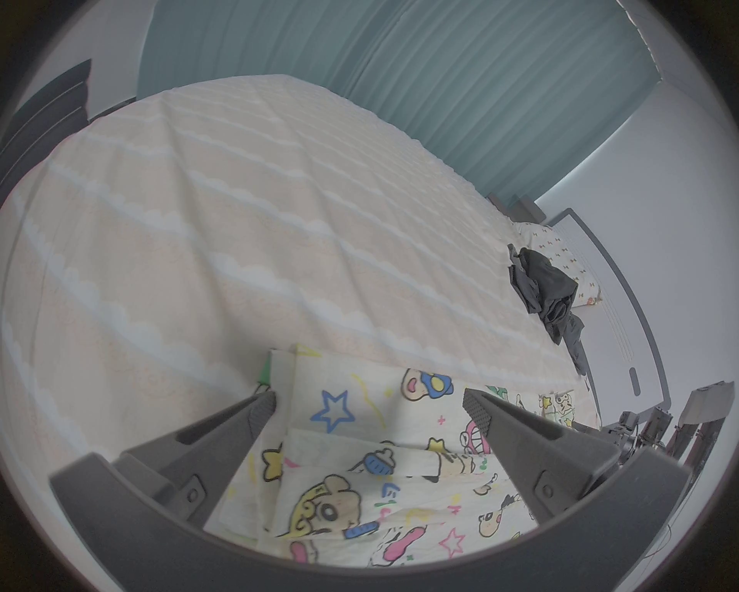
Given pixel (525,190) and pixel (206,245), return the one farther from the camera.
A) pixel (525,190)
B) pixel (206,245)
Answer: A)
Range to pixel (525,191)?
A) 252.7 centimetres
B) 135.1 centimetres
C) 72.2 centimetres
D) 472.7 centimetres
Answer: B)
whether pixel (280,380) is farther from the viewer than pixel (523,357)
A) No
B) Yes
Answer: A)
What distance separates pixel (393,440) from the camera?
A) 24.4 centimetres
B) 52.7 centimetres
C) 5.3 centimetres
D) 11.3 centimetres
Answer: D)
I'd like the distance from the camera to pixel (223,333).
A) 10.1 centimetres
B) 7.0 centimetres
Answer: A)
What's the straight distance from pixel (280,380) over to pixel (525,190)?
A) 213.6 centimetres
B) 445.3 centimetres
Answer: A)
